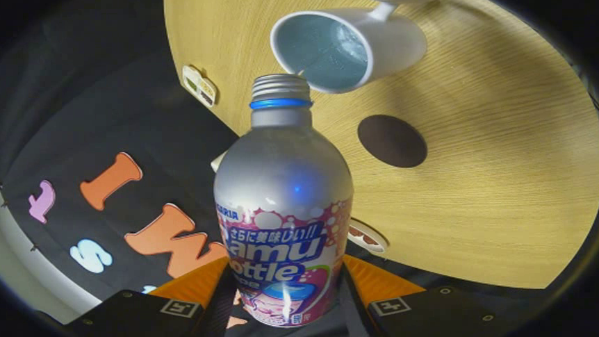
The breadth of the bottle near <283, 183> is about 2 inches.
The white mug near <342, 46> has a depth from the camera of 6 inches.
